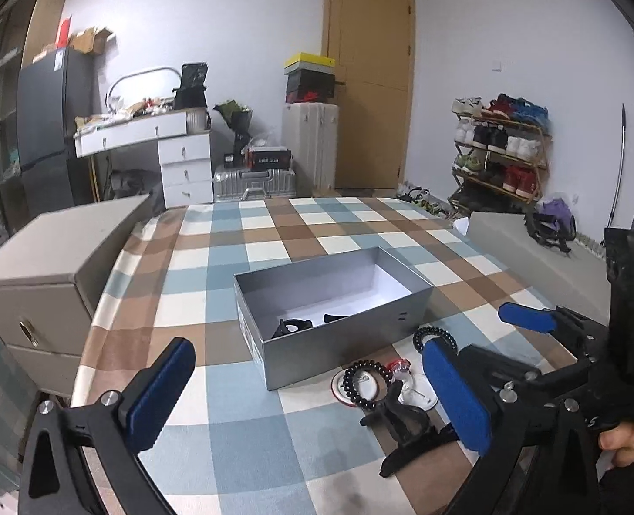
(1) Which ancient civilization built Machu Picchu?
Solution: Machu Picchu was built by the Inca civilization.
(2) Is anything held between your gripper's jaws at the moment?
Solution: No, I don't see anything held between the jaws.
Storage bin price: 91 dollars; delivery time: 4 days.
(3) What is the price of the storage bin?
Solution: 91 dollars
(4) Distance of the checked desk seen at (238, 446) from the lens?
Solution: 0.161 m
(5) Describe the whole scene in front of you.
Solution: I see a room with a large surface covered in a checked cloth of blue, brown and white, with an open grey box and some small items such as black beaded bracelets on it. Behind it are a white desk with drawers, suitcases, a brown door and a rack full of shoes. Dark gripper jaws with blue pads reach in from the sides.
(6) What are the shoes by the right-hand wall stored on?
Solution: A tiered rack
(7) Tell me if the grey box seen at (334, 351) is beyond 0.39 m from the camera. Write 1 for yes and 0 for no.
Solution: 0
